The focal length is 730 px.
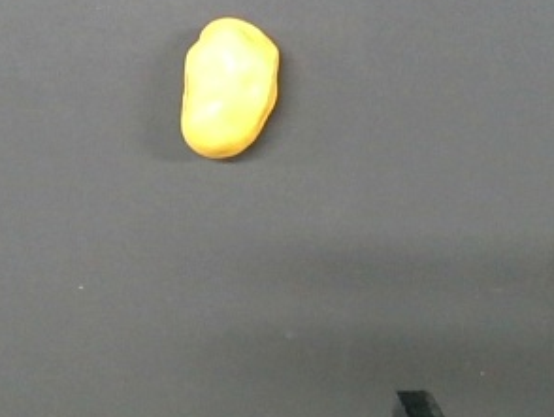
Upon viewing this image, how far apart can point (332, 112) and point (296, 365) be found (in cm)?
19.1

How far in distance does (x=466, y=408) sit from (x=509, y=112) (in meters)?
0.22

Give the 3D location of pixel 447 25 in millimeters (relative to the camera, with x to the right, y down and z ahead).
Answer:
(119, -128, 512)

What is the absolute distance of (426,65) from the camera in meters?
0.52

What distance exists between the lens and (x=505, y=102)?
524 mm

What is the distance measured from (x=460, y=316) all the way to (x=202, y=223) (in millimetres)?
202

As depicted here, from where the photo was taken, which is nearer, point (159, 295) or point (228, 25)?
point (228, 25)

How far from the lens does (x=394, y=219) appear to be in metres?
0.54

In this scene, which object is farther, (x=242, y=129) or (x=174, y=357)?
(x=174, y=357)

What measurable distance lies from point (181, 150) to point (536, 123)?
0.25 meters

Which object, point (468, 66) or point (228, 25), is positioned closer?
point (228, 25)

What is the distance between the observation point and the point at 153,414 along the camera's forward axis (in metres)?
0.56

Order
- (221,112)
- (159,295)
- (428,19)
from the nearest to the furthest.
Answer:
(221,112)
(428,19)
(159,295)

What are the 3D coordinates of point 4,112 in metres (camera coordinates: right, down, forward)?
(-0.197, -0.070, 0.513)

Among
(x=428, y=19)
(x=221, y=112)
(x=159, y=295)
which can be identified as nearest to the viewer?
(x=221, y=112)

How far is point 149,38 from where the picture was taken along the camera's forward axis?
1.663 feet

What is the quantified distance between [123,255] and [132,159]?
0.237 ft

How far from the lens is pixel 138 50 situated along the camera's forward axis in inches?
20.00

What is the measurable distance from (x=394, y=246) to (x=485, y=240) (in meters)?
0.07

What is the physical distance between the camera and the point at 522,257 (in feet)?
1.79

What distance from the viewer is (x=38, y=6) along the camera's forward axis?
1.638ft

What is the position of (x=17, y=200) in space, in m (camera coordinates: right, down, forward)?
(-0.191, -0.006, 0.526)

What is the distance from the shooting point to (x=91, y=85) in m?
0.51
